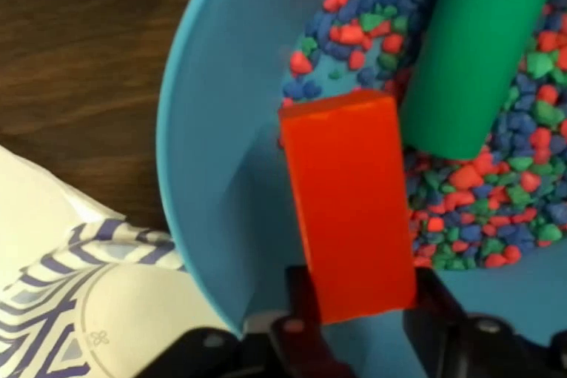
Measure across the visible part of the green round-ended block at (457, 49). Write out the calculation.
Real size ~ 2.9 cm
Endpoints: (425, 37), (516, 72)
Size in the image = sqrt((516 - 425)**2 + (72 - 37)**2) = 97 px
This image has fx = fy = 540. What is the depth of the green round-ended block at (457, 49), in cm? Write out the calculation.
Distance from the camera = focal length * real size / size in the image = 540 * 2.9 / 97 = 16.1 cm
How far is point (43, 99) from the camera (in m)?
0.22
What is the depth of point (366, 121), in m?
0.14
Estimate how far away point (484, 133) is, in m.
0.17
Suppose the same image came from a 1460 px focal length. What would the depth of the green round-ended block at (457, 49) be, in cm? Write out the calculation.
Distance from the camera = focal length * real size / size in the image = 1460 * 2.9 / 97 = 43.6 cm
